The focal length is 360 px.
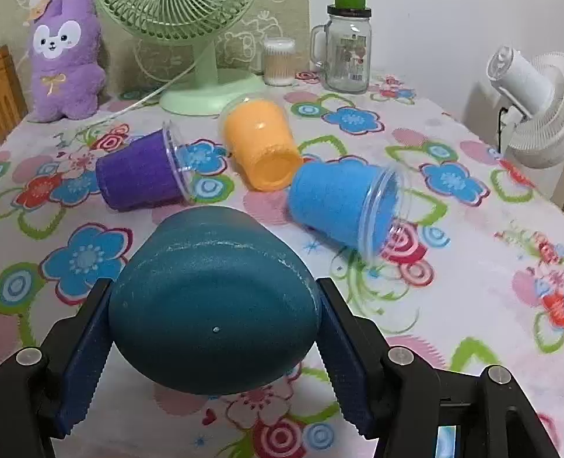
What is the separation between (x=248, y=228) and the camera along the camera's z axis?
0.354 ft

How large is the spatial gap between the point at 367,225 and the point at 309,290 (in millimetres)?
142

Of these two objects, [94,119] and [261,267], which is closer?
[261,267]

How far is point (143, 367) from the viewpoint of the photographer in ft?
0.322

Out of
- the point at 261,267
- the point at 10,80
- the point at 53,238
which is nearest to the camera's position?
the point at 261,267

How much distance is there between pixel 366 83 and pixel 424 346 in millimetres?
457

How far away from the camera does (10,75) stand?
46.3 centimetres

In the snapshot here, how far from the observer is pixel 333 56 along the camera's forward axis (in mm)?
523

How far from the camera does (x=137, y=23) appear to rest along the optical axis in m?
0.370

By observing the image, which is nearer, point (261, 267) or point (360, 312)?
point (261, 267)

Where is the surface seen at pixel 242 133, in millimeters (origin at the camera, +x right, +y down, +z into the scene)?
(-36, -90, 330)

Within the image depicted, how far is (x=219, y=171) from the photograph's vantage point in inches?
14.65

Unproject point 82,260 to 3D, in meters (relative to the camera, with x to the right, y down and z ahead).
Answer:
(-0.164, 0.030, 0.266)

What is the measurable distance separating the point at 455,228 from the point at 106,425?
31.6 centimetres

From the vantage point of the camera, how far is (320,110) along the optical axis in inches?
19.74

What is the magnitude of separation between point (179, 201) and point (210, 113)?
0.209 meters

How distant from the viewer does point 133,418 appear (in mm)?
175

